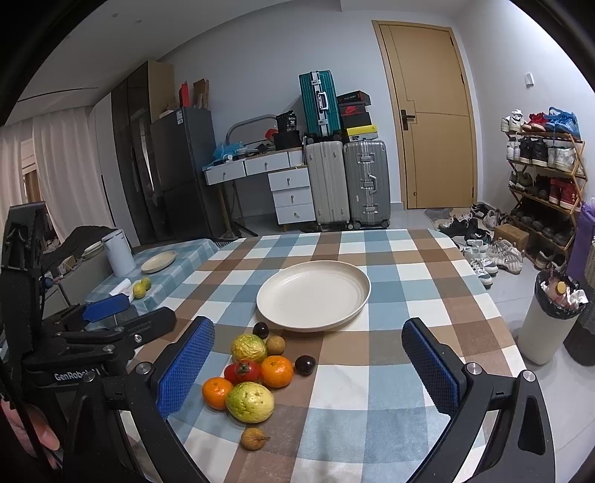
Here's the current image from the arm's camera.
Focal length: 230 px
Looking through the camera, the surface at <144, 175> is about 1.97 meters away.
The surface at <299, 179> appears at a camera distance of 1.82 meters.
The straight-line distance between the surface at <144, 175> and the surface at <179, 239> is 0.89 meters.
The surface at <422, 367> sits 0.08 meters from the camera.
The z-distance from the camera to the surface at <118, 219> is 2.29 meters.
